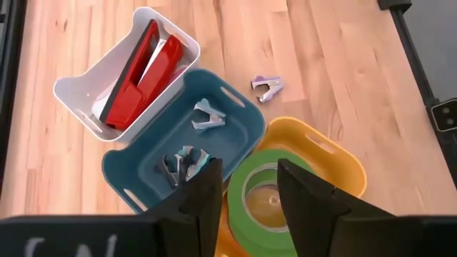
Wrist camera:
> In the image, which direction should the green tape roll be nudged to increase its distance from the red stapler, left or right?
right
> If you numbered the green tape roll and the red stapler from right to left, which would get number 1: the red stapler or the green tape roll?
the green tape roll
> Scrolling through this picture from its upper end, which of the red stapler or the green tape roll do you come across first?
the red stapler
> If pixel rows were numbered from the bottom of the photo upward, which of the green tape roll or the red stapler would sit on a lower-numbered row?
the green tape roll
